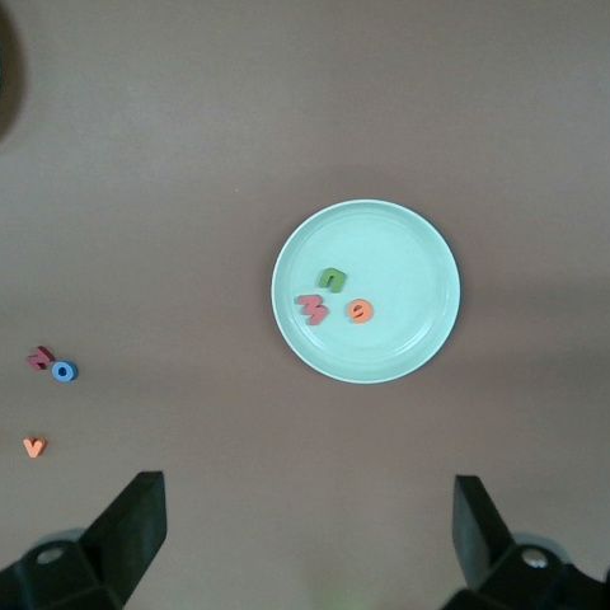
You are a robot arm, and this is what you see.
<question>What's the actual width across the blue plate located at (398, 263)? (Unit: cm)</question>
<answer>Around 19.8 centimetres across.</answer>
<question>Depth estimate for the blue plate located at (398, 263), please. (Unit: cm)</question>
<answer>Depth: 52.9 centimetres.</answer>
